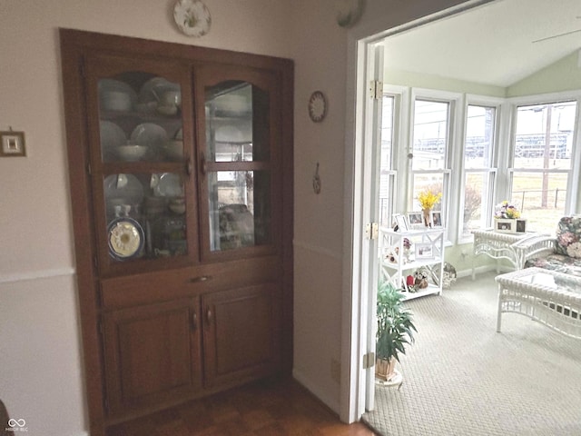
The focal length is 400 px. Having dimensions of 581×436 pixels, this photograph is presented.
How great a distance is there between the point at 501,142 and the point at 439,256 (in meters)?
1.84

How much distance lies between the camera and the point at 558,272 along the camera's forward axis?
11.2 ft

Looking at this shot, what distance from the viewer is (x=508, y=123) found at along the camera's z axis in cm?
482

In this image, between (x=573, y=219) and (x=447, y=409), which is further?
(x=573, y=219)

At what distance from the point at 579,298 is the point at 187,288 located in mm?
2616

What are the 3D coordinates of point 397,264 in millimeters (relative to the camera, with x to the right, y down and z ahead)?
(1020, 447, 3812)

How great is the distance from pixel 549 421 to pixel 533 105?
369 cm

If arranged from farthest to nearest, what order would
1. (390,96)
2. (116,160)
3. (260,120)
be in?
(390,96) → (260,120) → (116,160)

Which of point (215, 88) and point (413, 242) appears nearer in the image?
point (215, 88)

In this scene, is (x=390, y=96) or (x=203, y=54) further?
(x=390, y=96)

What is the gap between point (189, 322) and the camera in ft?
7.45

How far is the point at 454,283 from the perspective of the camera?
4.58 m

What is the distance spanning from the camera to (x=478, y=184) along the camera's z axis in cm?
490

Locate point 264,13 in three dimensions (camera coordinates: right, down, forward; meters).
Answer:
(-0.15, -1.17, 2.29)

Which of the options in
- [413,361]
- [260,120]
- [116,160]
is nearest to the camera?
[116,160]

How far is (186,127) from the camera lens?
2146 mm

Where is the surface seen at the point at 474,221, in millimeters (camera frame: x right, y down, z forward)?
(2288, 40, 4961)

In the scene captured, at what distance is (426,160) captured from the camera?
4.33 m

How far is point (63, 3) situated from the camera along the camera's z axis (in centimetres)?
178

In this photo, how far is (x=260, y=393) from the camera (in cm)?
246

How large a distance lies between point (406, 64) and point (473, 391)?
2.87 m

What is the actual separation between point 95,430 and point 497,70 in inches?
186

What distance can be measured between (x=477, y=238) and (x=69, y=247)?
4.22 meters
